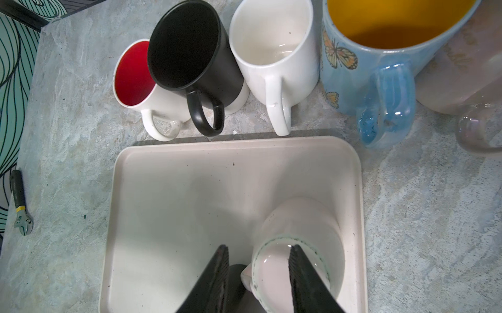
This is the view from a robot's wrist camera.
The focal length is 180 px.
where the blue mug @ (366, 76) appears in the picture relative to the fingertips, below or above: above
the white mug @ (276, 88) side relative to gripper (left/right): right
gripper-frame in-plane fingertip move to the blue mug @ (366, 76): 79 mm right / 77 mm up
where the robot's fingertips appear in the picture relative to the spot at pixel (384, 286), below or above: above
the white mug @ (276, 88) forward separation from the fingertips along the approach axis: 112 mm
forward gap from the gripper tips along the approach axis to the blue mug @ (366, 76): 72 mm
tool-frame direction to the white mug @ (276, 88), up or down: up
